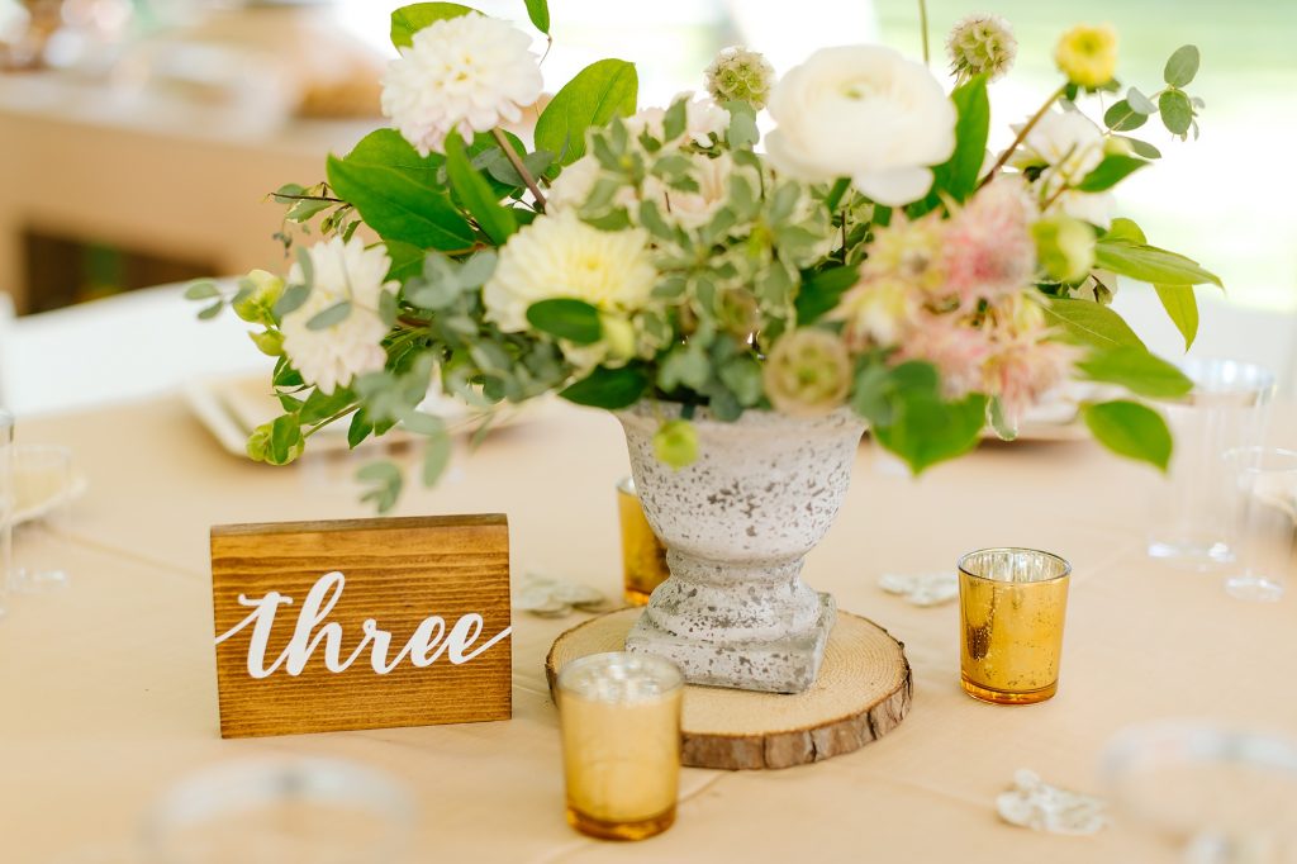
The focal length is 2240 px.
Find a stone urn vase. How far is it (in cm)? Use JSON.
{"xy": [742, 542], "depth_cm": 112.6}
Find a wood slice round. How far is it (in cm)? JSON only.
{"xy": [773, 717], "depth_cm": 111.6}
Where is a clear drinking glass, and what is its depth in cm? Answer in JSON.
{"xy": [1205, 464], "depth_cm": 143.7}
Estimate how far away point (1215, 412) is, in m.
1.405
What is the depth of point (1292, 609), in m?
1.324
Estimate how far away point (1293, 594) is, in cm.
134.9
